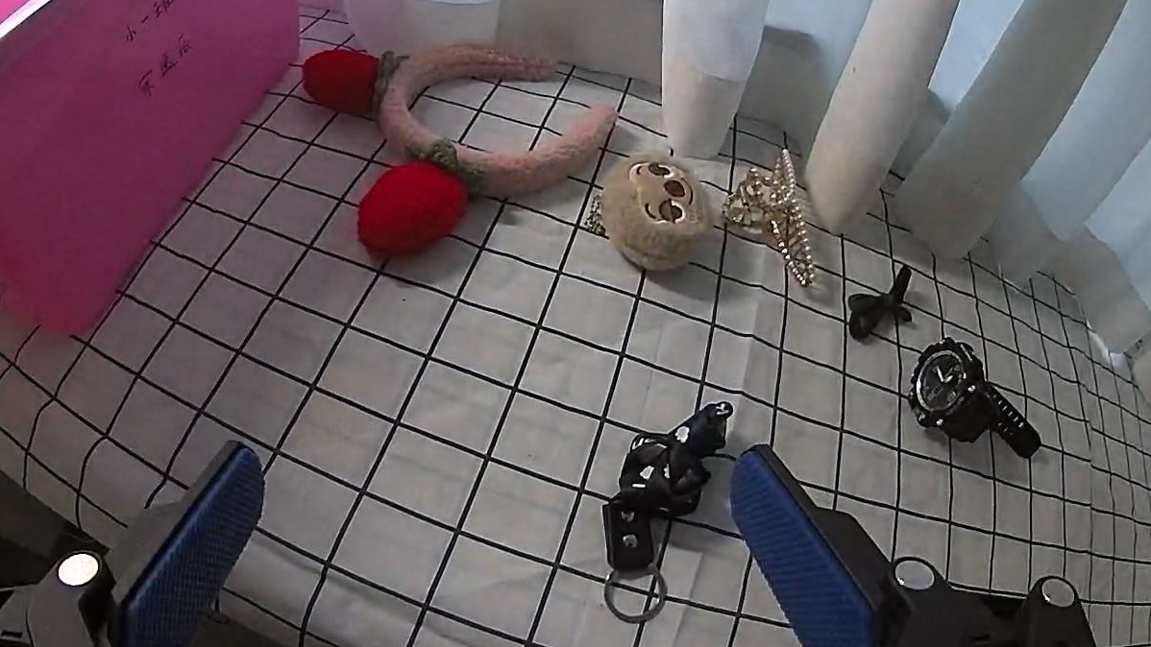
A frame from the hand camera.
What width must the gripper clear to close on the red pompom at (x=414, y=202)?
65 mm
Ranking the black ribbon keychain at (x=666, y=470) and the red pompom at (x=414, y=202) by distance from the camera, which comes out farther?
the red pompom
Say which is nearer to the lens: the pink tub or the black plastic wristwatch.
the pink tub
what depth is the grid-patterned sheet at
285 mm
